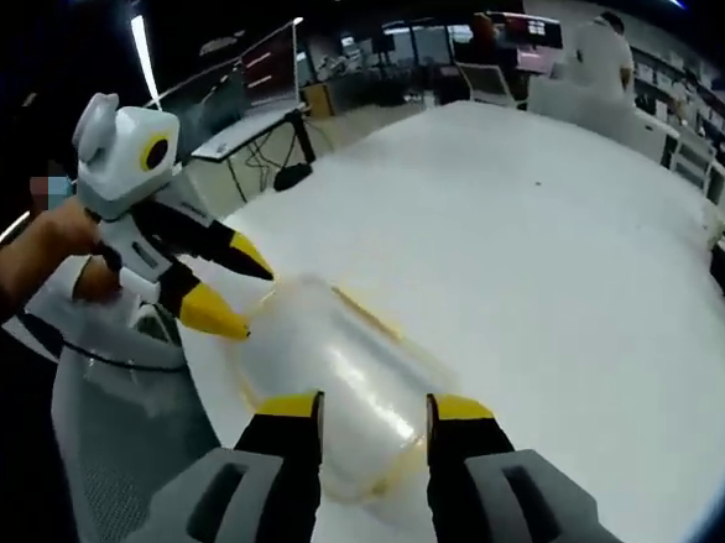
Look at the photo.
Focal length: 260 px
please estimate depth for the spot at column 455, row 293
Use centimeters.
26.1 centimeters.
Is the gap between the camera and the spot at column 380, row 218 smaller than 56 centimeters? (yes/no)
Yes.
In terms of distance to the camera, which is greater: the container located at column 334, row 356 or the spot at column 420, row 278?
The spot at column 420, row 278.
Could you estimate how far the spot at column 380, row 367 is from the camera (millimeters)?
226 millimeters.
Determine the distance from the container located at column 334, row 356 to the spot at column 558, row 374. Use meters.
0.215 meters.
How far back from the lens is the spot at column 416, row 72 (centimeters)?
344.3 centimeters.
